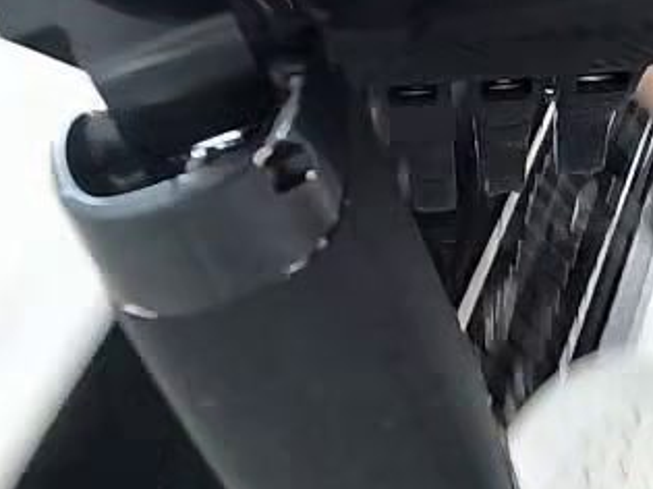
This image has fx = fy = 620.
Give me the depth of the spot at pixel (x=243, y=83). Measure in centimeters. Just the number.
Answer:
6.0
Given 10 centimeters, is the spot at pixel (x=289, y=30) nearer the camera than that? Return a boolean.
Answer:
true
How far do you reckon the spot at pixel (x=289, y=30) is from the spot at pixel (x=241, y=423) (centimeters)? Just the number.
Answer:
4.2
